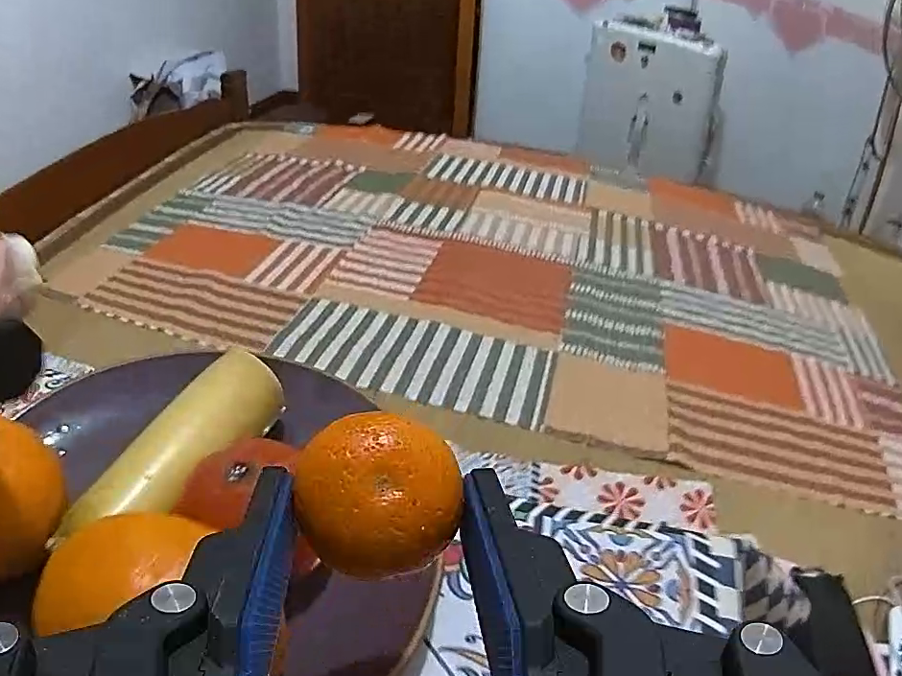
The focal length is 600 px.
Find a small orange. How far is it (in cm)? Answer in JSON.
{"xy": [379, 493], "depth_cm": 10.3}
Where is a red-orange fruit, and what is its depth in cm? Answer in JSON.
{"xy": [225, 490], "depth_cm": 16.8}
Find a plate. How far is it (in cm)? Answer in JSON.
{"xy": [332, 628], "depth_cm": 16.8}
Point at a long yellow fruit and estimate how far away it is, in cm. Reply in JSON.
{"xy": [178, 441], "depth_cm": 19.7}
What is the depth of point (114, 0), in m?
1.505
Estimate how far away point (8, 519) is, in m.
0.159
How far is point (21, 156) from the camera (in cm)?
135.3
